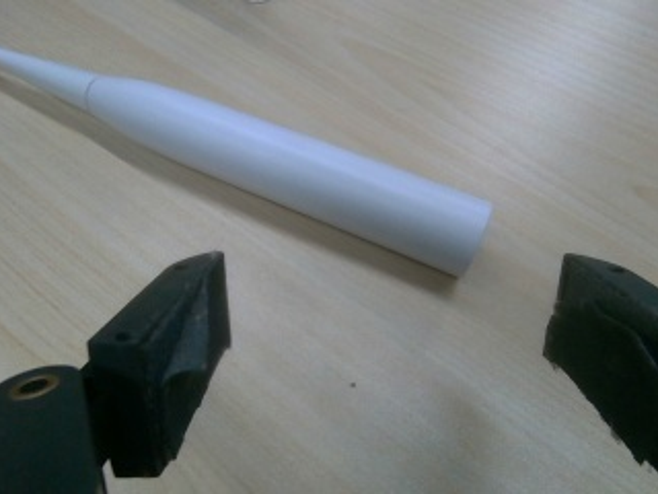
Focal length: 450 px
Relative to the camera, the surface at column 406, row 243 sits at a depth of 0.140 m.
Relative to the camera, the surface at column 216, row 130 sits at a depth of 0.154 m.
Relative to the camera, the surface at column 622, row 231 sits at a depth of 0.163 m.
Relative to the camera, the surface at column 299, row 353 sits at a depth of 0.135 m.
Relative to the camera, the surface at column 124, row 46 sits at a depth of 0.209 m.
